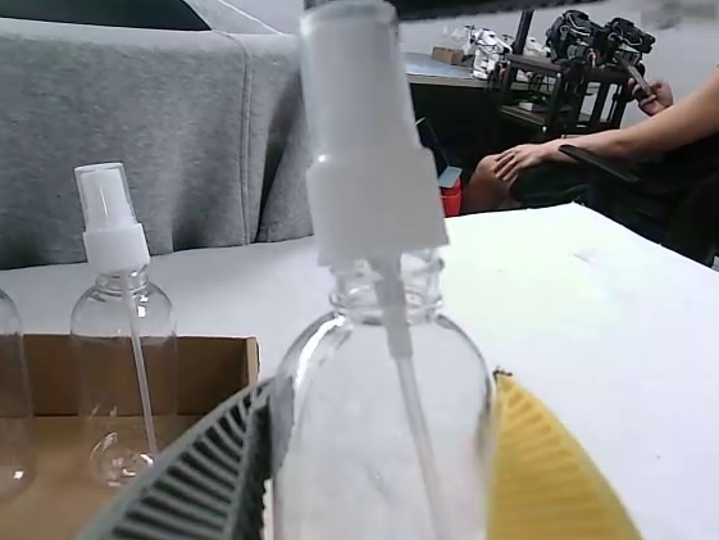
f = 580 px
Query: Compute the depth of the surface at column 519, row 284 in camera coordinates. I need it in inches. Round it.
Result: 20in
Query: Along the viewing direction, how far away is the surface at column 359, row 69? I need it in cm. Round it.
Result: 10cm
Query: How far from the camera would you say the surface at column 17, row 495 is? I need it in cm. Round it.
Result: 26cm
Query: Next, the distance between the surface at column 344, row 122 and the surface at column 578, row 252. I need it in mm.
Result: 538mm
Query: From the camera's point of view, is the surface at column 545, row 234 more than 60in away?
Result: No
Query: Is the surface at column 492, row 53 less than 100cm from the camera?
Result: No
